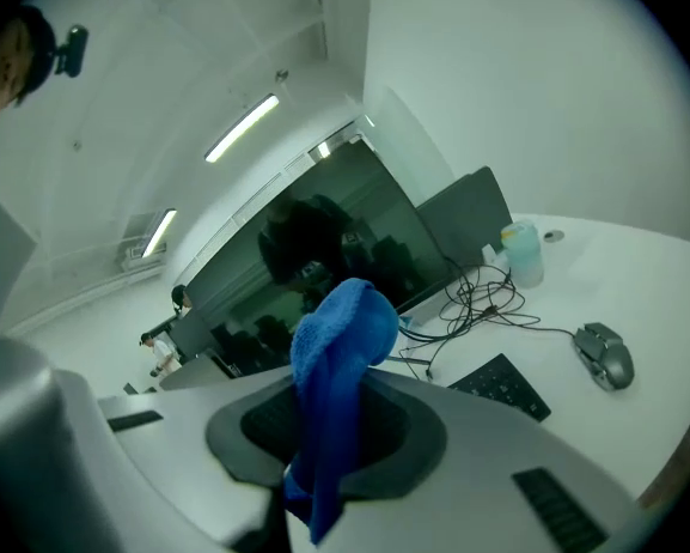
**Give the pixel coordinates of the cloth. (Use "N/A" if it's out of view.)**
337,377

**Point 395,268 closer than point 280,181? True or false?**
true

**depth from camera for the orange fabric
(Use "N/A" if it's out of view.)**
N/A

